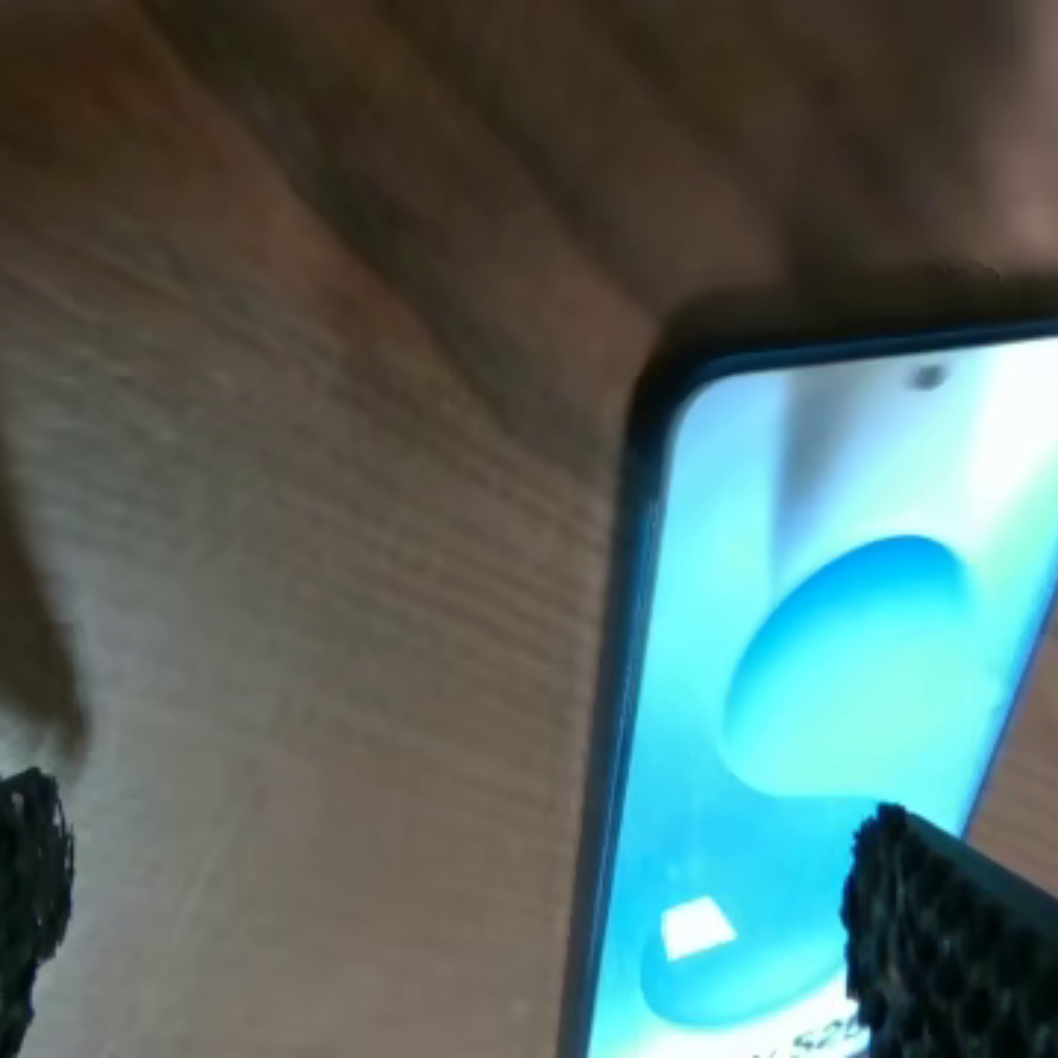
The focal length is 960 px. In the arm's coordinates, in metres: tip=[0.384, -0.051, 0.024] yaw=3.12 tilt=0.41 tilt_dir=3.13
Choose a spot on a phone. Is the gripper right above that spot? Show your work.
Phone: pixel (865, 486)
Where the gripper would land: (360, 709)
Offset right in the picture: about 0.064 m
Offset up in the picture: about 0.024 m
Picture right, in the arm's axes = (cos(yaw), sin(yaw)) = (cos(3.12), sin(3.12)) = (-1.000, 0.022)
Picture up, in the arm's axes = (-sin(yaw), cos(yaw)) = (-0.022, -1.000)
Move = offset right * picture right + offset up * picture up = 0.064 * (-1.000, 0.022) + 0.024 * (-0.022, -1.000) = (-0.065, -0.023) m
Goal = tip + move = (0.384, -0.051) + (-0.065, -0.023) = (0.319, -0.074) m
Length of the move = sqrt((-0.065)^2 + (-0.023)^2) = 0.069 m
Lined up (within 0.02 m)? 0.069 >= 0.02, so no
